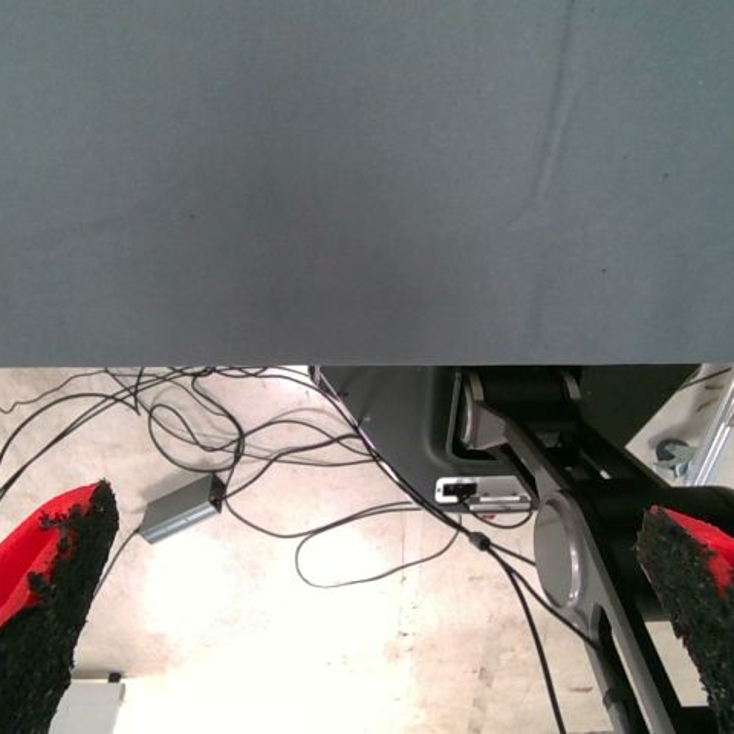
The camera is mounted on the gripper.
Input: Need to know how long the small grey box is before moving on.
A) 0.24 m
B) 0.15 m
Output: A
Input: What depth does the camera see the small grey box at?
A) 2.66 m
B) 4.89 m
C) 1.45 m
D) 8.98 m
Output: C
